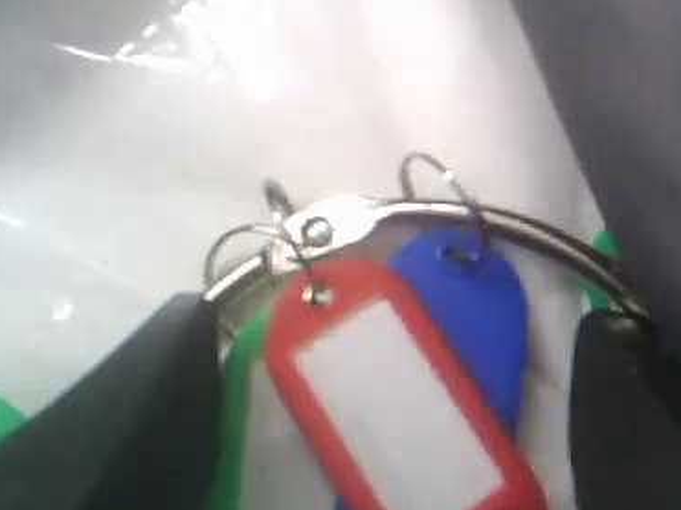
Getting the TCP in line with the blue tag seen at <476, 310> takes 0.4 inches to the right and 0.2 inches up.
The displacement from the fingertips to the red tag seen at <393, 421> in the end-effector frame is 0.0 inches to the left, 0.1 inches down and 0.3 inches back.
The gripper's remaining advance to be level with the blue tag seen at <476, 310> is 0.2 inches.
